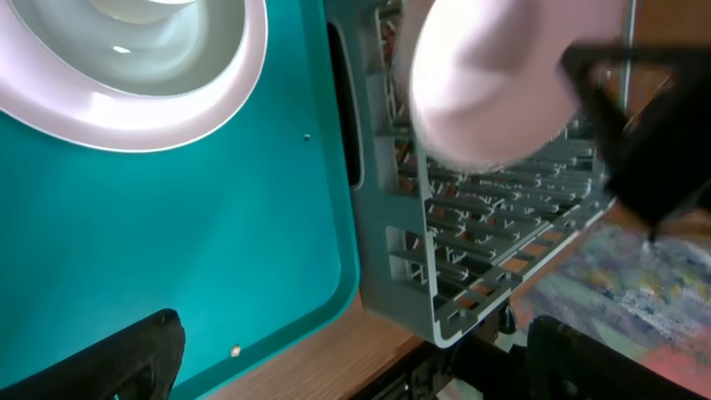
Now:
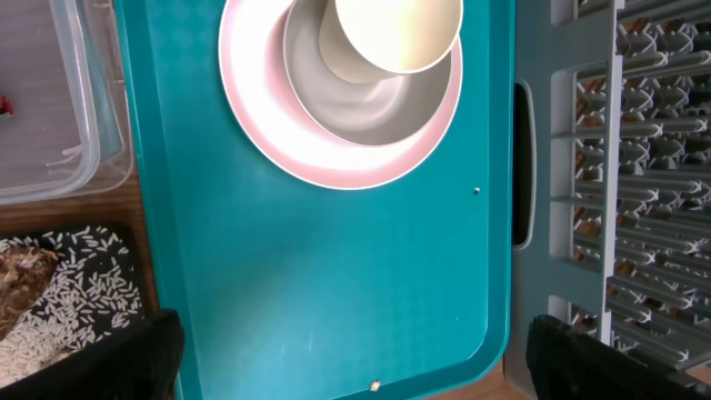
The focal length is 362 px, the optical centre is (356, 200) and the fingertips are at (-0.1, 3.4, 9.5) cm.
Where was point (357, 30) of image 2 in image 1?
out of view
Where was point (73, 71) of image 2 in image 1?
out of view
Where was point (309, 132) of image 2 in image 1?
[94, 92]
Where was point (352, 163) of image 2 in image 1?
[161, 119]
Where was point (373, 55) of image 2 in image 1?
out of view
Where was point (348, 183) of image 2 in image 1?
[159, 143]
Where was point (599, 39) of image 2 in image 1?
out of view
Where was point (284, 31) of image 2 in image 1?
out of view
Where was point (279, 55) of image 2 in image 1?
out of view
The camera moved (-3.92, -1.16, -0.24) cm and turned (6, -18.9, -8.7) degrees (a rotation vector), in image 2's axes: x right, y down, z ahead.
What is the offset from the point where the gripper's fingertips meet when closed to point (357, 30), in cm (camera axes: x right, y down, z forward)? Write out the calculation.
Match in image 1: out of view, so can't triangulate
Estimated depth: about 18.8 cm
Right of the camera = (x - centre x) * depth / focal length = (357 - 356) * 18.8 / 362 = 0.1 cm
Down from the camera = (y - centre y) * depth / focal length = (30 - 200) * 18.8 / 362 = -8.8 cm
Offset = (right, down, depth) - fingertips = (0.1, -8.8, 18.8) - (-0.1, 3.4, 9.5) = (0.2, -12.2, 9.3) cm
Is that point where the fingertips would close? no
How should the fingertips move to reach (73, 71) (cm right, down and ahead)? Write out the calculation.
Match in image 1: out of view, so can't triangulate
Estimated depth: about 14.8 cm
Right of the camera: about -11.7 cm
Down from the camera: about -5.4 cm
Offset = (right, down, depth) - fingertips = (-11.7, -5.4, 14.8) - (-0.1, 3.4, 9.5) = (-11.6, -8.8, 5.3) cm
Is that point where the fingertips would close? no
